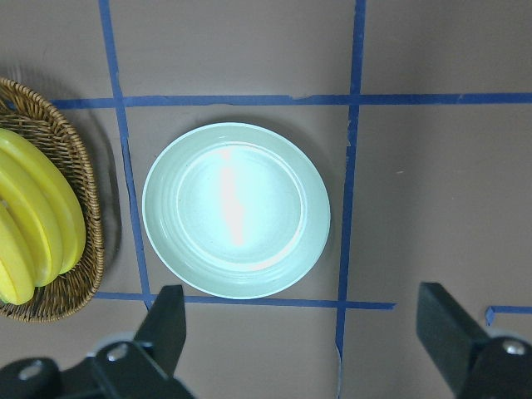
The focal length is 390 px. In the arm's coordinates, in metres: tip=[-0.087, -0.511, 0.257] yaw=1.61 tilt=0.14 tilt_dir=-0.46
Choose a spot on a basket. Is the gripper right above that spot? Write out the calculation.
Basket: pixel (27, 114)
Going straight down, the gripper lands at: (305, 160)
Error right in the image ~ -0.285 m
Error up in the image ~ 0.048 m
Image right, in the arm's axes = (cos(yaw), sin(yaw)) = (cos(1.61), sin(1.61)) = (-0.039, 0.999)
Image up, in the arm's axes = (-sin(yaw), cos(yaw)) = (-0.999, -0.039)
Move = error right * image right + error up * image up = -0.285 * (-0.039, 0.999) + 0.048 * (-0.999, -0.039) = (-0.037, -0.287) m
New position = tip + move = (-0.087, -0.511) + (-0.037, -0.287) = (-0.124, -0.798) m
Length of the move = sqrt((-0.037)**2 + (-0.287)**2) = 0.289 m
Lined up (within 0.02 m)? 0.289 >= 0.02, so no
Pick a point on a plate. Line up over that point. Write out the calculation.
Plate: pixel (237, 212)
Going straight down, the gripper lands at: (305, 160)
Error right in the image ~ -0.073 m
Error up in the image ~ -0.061 m
Image right, in the arm's axes = (cos(yaw), sin(yaw)) = (cos(1.61), sin(1.61)) = (-0.039, 0.999)
Image up, in the arm's axes = (-sin(yaw), cos(yaw)) = (-0.999, -0.039)
Move = error right * image right + error up * image up = -0.073 * (-0.039, 0.999) + (-0.061) * (-0.999, -0.039) = (0.064, -0.071) m
New position = tip + move = (-0.087, -0.511) + (0.064, -0.071) = (-0.023, -0.582) m
Length of the move = sqrt(0.064**2 + (-0.071)**2) = 0.096 m
Lined up to begin with (within 0.02 m)? 0.096 >= 0.02, so no
